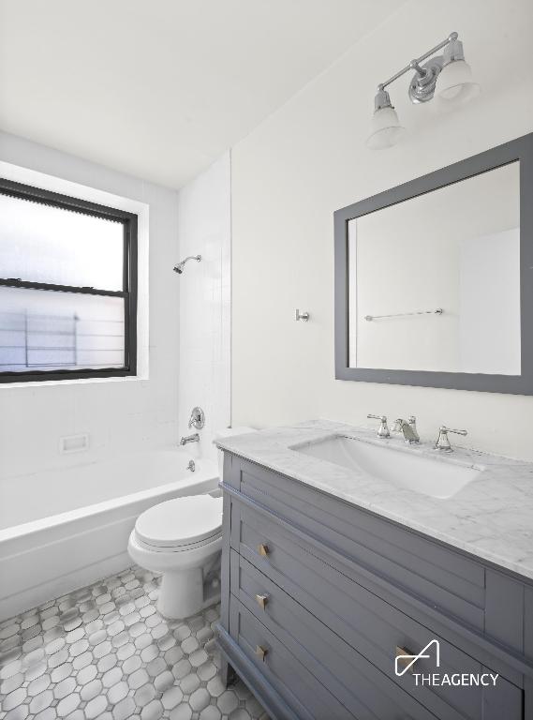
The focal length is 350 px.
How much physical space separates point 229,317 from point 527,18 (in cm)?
180

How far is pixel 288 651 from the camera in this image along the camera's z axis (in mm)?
1031

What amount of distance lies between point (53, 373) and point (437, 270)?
99.5 inches

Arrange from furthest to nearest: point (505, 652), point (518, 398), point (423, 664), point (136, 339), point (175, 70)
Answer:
1. point (136, 339)
2. point (175, 70)
3. point (518, 398)
4. point (423, 664)
5. point (505, 652)

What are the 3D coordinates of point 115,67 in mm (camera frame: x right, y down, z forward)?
(-718, -1390, 1672)

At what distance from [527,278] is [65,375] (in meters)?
2.74

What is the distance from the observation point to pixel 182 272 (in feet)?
9.11

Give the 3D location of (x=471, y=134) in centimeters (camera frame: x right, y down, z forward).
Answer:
(68, -75, 116)

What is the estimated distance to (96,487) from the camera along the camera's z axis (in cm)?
250

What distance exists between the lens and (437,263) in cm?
126

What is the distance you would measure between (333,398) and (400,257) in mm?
681

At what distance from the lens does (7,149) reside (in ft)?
7.16

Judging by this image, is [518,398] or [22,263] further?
[22,263]

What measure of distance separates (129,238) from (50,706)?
9.16ft

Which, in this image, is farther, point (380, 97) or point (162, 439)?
point (162, 439)

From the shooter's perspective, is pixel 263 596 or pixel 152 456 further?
pixel 152 456

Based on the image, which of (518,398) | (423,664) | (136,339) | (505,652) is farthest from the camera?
(136,339)

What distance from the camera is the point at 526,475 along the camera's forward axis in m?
0.95

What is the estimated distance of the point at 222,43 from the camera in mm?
1542

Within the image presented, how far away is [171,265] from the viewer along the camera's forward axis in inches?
115

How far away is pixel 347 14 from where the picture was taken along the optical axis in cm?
140

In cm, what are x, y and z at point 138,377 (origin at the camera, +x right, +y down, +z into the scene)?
(-105, 14, 288)

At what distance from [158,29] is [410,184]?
1.24m
